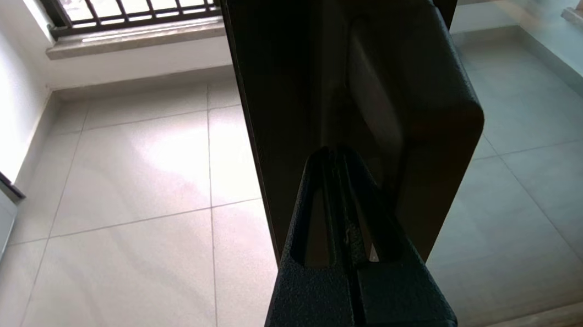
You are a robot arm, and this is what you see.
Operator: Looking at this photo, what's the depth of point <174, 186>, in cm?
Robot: 157.3 cm
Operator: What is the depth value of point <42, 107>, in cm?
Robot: 195.9 cm
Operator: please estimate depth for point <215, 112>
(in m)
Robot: 1.876 m
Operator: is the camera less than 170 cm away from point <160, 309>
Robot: yep
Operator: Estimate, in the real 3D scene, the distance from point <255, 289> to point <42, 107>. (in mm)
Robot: 1607 mm
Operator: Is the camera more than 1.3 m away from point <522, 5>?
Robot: yep
